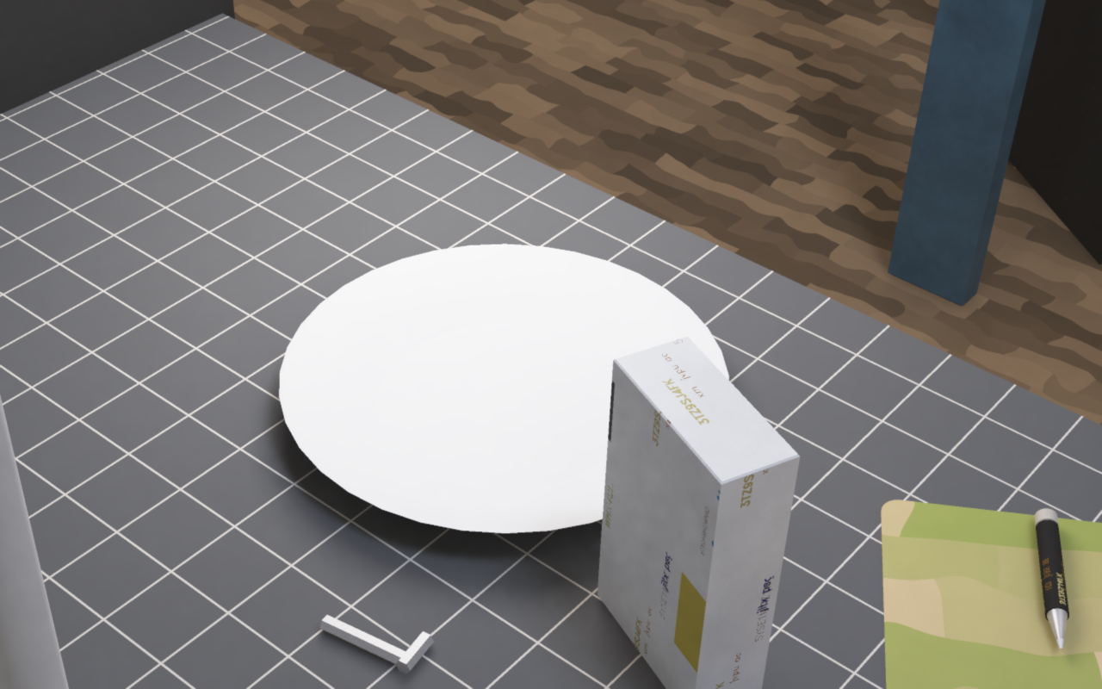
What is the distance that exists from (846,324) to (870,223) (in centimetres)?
134.8

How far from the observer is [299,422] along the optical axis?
88.6cm

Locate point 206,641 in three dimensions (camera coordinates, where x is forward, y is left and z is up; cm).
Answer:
(79.5, 16.5, -14.2)

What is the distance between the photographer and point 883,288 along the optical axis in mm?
2197

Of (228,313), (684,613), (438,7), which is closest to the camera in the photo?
(684,613)

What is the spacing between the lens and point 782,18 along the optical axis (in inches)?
109.82

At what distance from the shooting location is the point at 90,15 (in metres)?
1.192

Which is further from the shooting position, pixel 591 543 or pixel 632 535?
pixel 591 543

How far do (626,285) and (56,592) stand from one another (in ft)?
1.224

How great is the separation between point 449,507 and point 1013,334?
143.4 cm

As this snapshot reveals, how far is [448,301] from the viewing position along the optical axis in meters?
0.994

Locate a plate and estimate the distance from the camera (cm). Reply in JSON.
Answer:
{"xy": [475, 382], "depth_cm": 94.5}

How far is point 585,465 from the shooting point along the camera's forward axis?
2.930 ft

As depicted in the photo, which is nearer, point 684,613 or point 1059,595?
point 684,613

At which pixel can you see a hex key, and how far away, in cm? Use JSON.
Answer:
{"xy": [378, 645], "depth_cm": 78.6}

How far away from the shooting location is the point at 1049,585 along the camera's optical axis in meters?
0.824

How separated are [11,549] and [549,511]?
0.401m

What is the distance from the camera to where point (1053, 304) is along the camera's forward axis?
2179 millimetres

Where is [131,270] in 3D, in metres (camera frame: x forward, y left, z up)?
(1.027, 0.260, 0.046)
